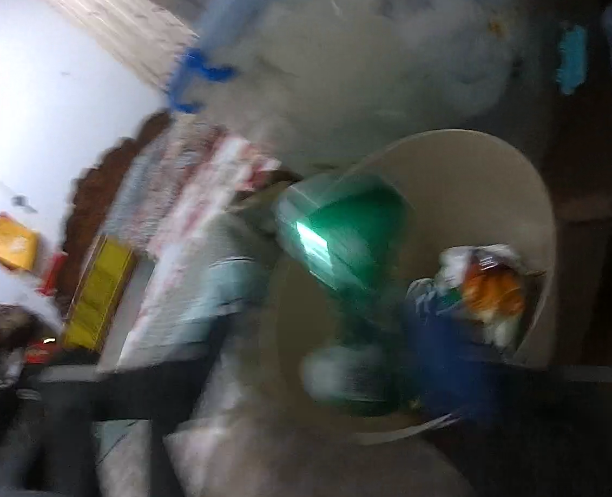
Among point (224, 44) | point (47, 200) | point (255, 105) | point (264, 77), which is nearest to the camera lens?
point (224, 44)

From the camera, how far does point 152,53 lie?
65.26 inches

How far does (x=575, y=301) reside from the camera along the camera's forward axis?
244 mm

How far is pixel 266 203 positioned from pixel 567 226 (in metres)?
0.487

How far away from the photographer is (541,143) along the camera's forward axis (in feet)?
1.060

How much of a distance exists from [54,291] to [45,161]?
963 mm

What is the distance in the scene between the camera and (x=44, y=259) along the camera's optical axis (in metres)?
1.949

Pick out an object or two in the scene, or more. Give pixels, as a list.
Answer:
- blue pack [455,371]
- bin [540,210]
- blurred green bottle [346,242]

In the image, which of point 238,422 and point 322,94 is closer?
point 238,422

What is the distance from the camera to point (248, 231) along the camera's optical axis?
0.518 metres

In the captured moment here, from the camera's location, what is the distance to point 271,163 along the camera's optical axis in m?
0.646

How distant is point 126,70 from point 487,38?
8.725 ft

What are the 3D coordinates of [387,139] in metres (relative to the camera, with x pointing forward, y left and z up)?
(0.284, -0.073, 0.098)

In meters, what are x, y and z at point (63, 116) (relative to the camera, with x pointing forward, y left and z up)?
(1.874, 1.845, 0.912)

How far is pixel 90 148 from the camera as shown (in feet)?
6.682

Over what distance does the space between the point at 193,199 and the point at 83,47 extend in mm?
2003

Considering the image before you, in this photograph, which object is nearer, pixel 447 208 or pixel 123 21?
pixel 447 208

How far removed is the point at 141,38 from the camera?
153.6 centimetres
